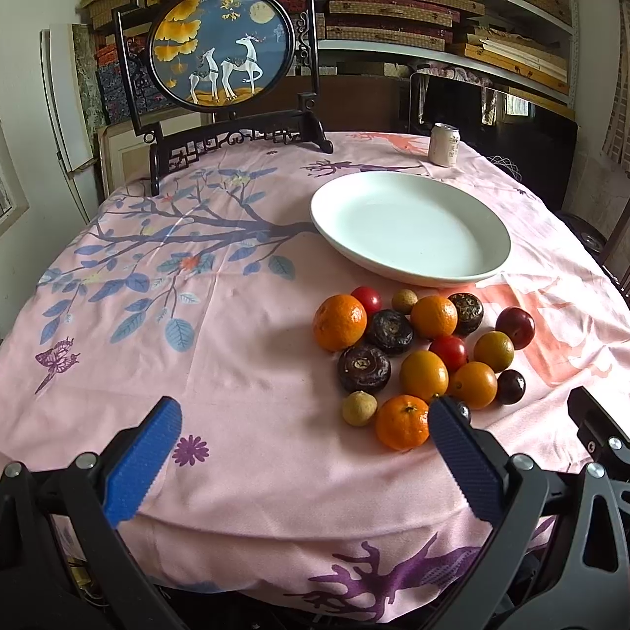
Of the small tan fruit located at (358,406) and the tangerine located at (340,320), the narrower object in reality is the small tan fruit.
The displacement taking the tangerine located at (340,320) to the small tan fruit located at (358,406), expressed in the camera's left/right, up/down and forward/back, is 0.9 cm to the right, 5.6 cm down and 3.3 cm back.
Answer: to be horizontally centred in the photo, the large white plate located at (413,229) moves left.
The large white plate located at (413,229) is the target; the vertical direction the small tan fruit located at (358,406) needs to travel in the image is up.
